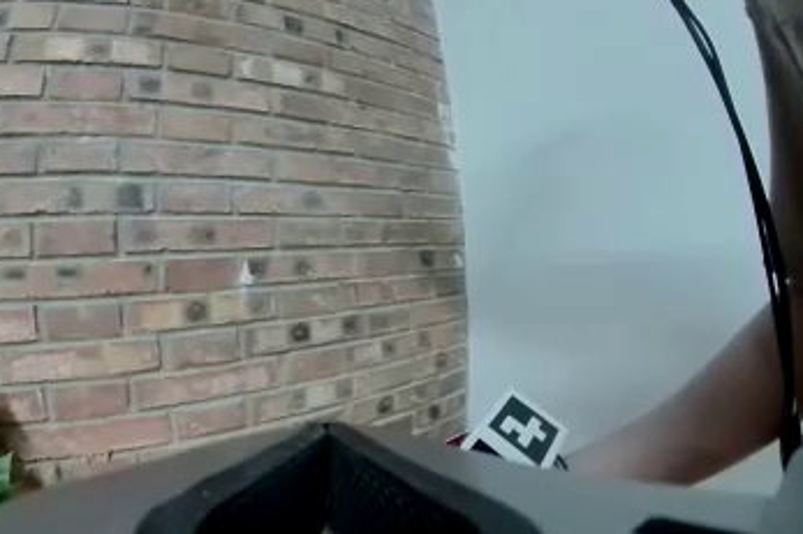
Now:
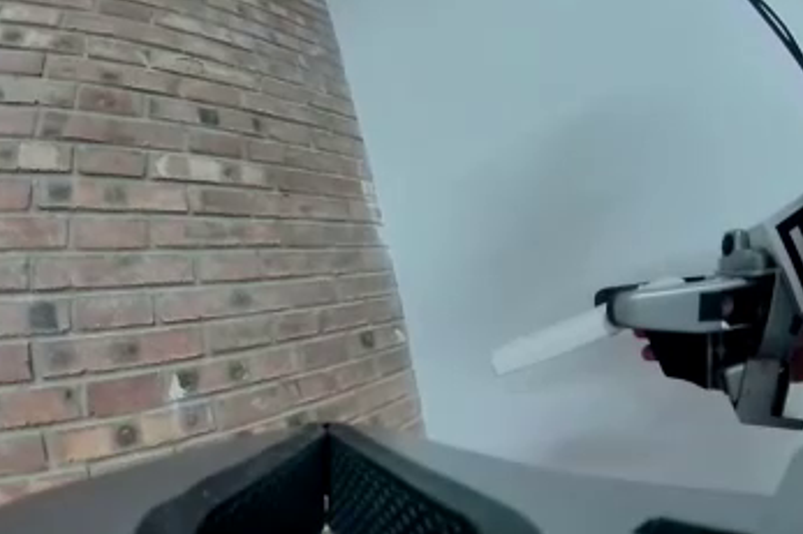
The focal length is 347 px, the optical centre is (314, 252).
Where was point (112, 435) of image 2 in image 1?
[183, 310]
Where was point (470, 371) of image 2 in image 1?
[522, 304]
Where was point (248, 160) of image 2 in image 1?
[329, 69]
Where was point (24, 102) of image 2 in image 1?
[116, 2]
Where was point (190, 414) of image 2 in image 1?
[256, 300]
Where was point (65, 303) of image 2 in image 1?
[151, 187]
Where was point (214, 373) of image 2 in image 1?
[281, 265]
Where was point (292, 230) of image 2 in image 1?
[366, 141]
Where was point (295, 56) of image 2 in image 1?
out of view
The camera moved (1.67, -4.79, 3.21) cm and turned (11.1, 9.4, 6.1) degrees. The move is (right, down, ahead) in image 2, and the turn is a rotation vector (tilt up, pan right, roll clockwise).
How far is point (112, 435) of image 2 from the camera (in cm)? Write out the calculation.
In image 1: (183, 310)
Lens distortion: too large to triangulate
Depth by eye ≈ 41.1 cm
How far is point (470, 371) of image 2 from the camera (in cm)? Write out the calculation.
In image 1: (522, 304)
Lens distortion: too large to triangulate
Depth by eye ≈ 69.4 cm
